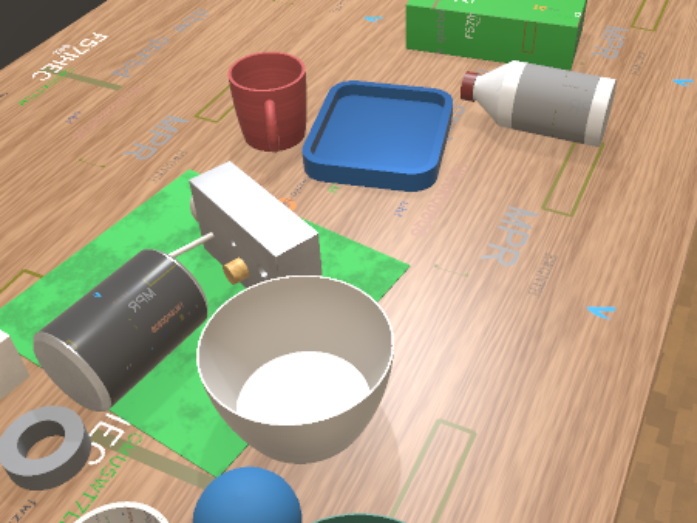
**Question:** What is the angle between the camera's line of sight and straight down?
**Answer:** 47 degrees.

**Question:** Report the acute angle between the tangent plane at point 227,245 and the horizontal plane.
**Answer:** 90 degrees.

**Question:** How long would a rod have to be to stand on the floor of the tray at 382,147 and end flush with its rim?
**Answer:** 1.3 cm.

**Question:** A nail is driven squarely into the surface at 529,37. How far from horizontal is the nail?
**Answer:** 0 degrees.

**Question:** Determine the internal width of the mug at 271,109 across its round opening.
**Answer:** 7.1 cm.

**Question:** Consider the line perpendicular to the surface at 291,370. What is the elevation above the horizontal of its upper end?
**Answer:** 90 degrees.

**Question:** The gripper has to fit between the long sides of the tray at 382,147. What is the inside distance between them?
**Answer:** 11.9 cm.

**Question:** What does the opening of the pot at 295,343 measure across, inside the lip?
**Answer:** 13.0 cm.

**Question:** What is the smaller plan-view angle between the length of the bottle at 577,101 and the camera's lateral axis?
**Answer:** 24 degrees.

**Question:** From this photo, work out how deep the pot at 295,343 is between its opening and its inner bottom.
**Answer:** 6.6 cm.

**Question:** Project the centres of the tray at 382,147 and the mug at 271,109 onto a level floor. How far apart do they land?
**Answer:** 11.4 cm.

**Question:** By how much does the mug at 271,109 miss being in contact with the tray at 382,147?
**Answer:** 1.0 cm.

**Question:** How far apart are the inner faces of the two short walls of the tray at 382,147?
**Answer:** 14.0 cm.

